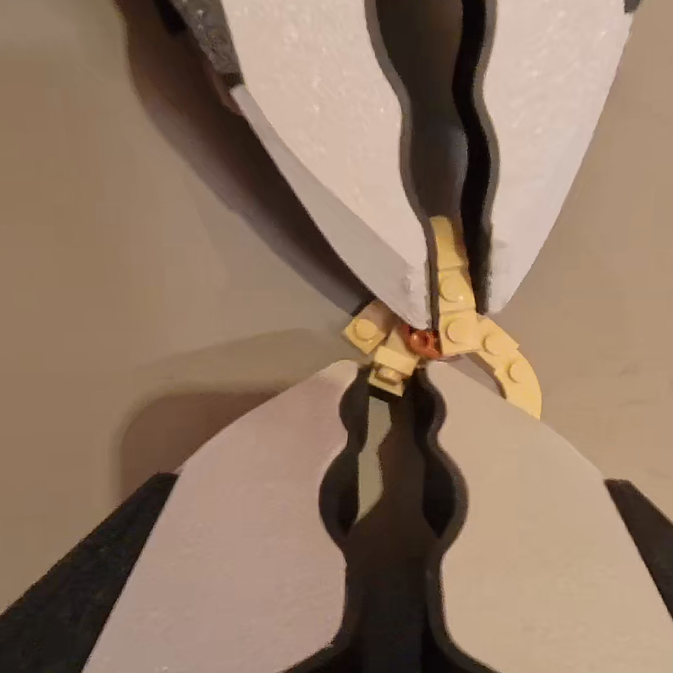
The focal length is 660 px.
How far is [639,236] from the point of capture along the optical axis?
158mm

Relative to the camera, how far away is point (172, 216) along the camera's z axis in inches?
6.51

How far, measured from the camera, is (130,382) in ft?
0.500

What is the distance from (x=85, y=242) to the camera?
0.164 metres

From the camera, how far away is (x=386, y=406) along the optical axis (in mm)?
148

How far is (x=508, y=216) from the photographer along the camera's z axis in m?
0.119
